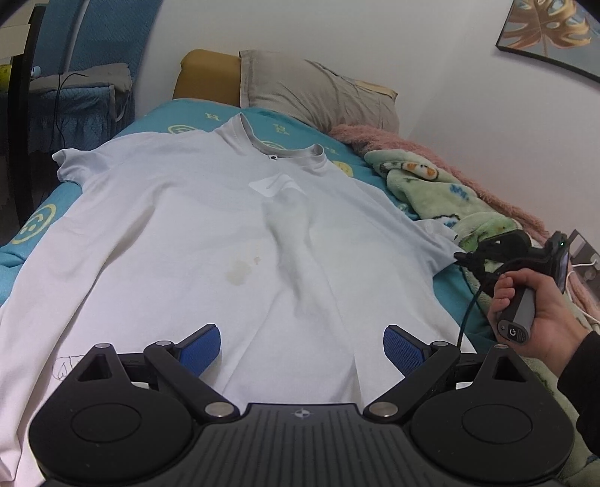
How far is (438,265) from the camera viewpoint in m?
0.450

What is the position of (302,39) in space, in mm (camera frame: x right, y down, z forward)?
(-4, -897, 870)

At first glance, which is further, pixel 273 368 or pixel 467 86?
pixel 467 86

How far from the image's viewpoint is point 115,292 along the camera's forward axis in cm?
17.2

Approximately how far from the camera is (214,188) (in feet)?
1.122

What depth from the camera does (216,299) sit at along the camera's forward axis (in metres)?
0.210

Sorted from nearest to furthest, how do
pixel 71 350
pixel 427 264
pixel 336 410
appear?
pixel 336 410 < pixel 71 350 < pixel 427 264

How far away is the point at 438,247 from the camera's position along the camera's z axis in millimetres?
469

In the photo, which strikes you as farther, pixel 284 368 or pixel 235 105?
pixel 235 105

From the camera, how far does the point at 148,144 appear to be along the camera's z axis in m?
0.375

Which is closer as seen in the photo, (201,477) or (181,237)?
(201,477)

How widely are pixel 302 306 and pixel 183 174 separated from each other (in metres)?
0.247

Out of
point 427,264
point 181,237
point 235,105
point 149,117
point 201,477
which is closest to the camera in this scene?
point 201,477

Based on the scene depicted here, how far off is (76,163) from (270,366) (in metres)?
0.373

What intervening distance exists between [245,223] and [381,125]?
0.928m

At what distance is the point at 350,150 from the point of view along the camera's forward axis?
35.60 inches

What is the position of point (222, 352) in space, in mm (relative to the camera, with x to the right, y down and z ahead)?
(-55, 62, 176)

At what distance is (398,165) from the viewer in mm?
694

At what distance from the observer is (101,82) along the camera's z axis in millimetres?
558

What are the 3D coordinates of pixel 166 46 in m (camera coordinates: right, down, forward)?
(-0.555, -0.870, 0.773)

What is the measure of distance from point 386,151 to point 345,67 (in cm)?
59.2

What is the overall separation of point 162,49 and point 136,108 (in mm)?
287

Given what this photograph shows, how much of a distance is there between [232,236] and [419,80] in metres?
1.305
